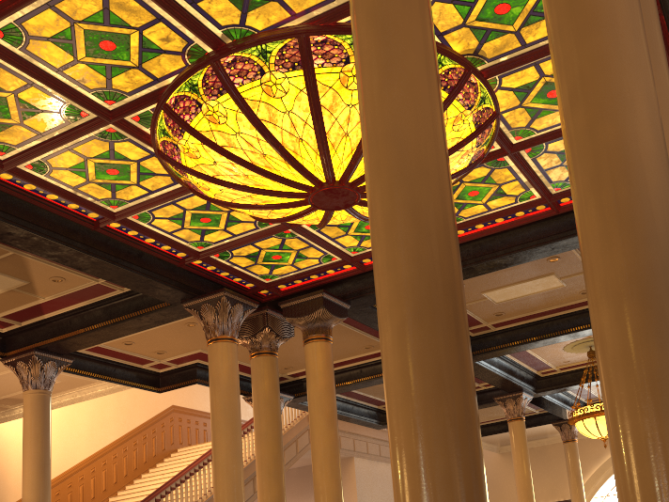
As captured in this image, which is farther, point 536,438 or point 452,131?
point 536,438

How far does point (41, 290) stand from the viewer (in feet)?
33.8

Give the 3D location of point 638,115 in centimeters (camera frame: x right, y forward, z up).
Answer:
(104, 285, 47)

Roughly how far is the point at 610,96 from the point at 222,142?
436 centimetres

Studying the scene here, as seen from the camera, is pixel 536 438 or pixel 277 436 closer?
pixel 277 436

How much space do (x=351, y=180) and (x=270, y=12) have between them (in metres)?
1.57

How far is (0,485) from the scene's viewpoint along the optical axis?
1626cm

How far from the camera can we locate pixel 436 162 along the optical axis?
10.8 ft

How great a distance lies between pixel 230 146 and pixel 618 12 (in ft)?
13.9

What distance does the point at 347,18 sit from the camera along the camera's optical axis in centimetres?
616

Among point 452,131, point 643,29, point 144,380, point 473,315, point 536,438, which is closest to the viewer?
point 643,29

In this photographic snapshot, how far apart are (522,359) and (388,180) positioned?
40.8 feet

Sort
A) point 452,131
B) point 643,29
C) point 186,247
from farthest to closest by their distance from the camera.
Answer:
point 186,247, point 452,131, point 643,29

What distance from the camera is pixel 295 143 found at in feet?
22.0

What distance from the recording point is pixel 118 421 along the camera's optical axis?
63.6 feet

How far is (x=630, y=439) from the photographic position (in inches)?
97.4

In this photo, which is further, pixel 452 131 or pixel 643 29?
pixel 452 131

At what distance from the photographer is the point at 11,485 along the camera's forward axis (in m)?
16.5

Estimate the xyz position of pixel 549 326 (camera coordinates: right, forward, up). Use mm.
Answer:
(3440, 12831, -1178)

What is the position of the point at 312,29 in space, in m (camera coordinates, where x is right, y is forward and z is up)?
(-0.16, 6.10, 1.51)

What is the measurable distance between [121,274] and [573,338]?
728cm

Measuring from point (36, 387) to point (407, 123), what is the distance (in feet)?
30.8

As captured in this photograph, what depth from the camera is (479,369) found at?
46.9 feet
